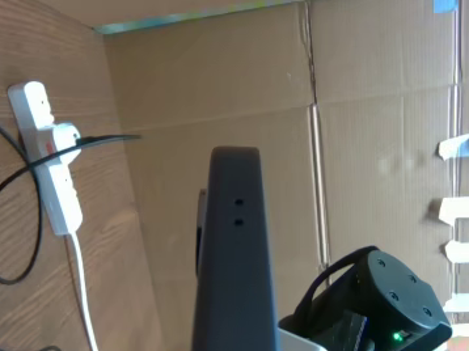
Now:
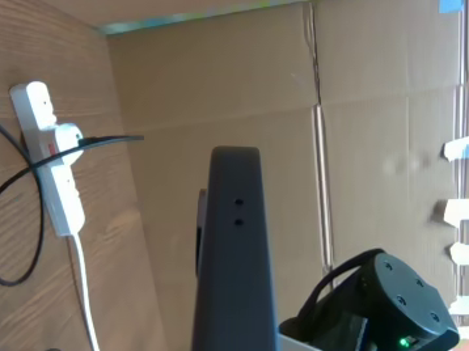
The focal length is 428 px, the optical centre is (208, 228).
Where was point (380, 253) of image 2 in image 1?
[374, 250]
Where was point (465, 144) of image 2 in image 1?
[460, 143]
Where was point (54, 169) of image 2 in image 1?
[52, 168]
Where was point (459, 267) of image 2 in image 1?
[454, 265]
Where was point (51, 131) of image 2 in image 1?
[49, 131]
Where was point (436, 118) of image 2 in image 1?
[431, 117]
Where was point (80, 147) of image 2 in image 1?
[78, 146]
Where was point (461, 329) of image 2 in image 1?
[456, 326]
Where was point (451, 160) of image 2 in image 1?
[445, 159]
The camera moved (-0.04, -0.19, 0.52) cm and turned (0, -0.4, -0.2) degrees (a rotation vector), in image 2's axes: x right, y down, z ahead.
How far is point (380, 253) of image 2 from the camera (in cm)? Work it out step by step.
In image 1: (374, 250)
Lens distortion: small
Without the rotation = (374, 250) rotated by (0, 0.4, 0.2) degrees = (377, 251)
Parallax in x = 377 - 380 = -3 px, too small to triangulate
Depth by eye ≈ 27.3 cm
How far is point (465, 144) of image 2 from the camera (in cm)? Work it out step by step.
In image 1: (460, 143)
Lens distortion: small
Without the rotation = (460, 143) rotated by (0, 0.4, 0.2) degrees = (464, 144)
Parallax in x = 464 - 465 = -1 px, too small to triangulate
Depth by eye ≈ 92.5 cm
